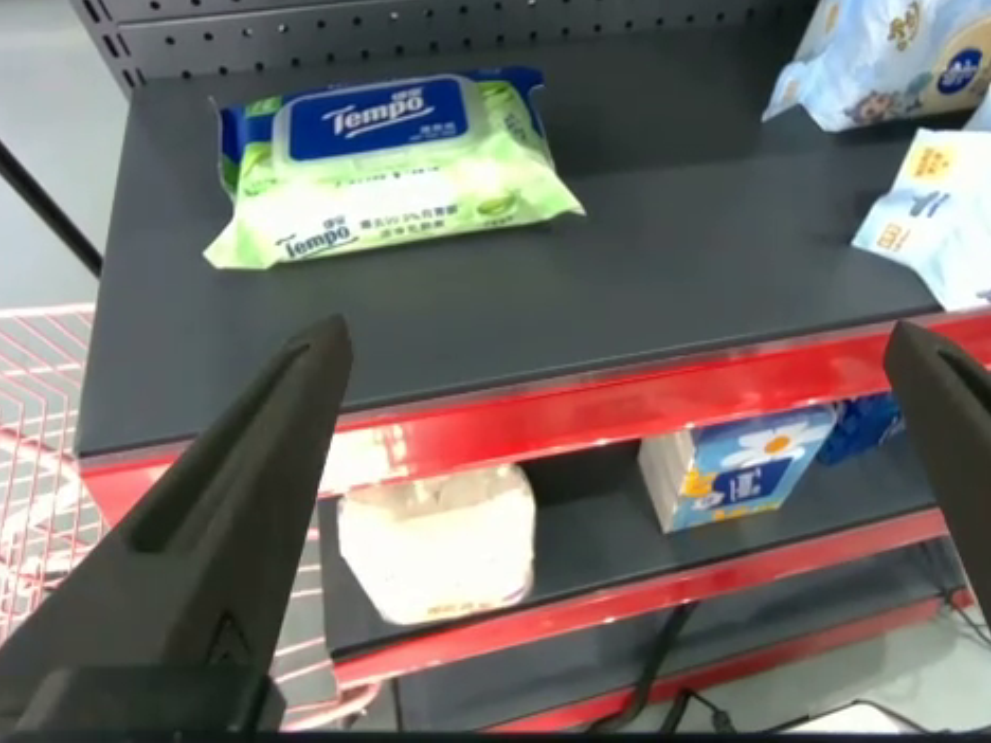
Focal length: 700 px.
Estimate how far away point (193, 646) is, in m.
0.072
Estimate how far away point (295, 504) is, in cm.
10.3
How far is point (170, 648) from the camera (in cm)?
6.8
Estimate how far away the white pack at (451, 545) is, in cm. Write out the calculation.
Physical span ≈ 16.0 cm
Edges: (345, 562), (533, 533)
Apparent span = √((533 - 345)² + (562 - 533)²) = 190 px
Distance from the camera = focal length × physical span / apparent span = 700 × 16.0 / 190 = 58.9 cm
